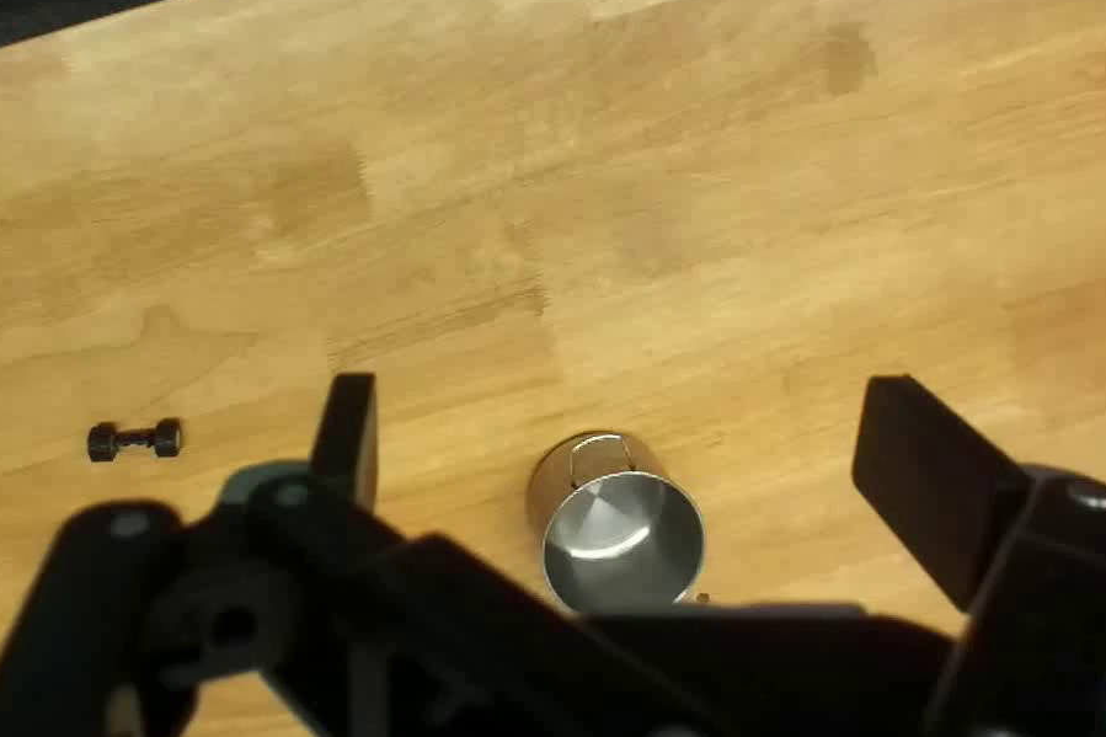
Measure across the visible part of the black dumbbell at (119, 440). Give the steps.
Actual size ≈ 5.5 cm
Endpoints: (86, 443), (181, 437)
Size in the image = √((181 − 86)² + (443 − 437)²) = 95 px
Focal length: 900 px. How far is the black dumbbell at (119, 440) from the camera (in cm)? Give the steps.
Distance from the camera = focal length × actual size ÷ size in the image = 900 × 5.5 ÷ 95 = 52.1 cm
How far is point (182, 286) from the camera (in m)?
0.51
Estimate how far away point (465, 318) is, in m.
0.53
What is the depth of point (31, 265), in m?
0.50
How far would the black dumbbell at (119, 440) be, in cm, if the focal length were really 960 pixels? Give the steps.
Distance from the camera = focal length × actual size ÷ size in the image = 960 × 5.5 ÷ 95 = 55.6 cm
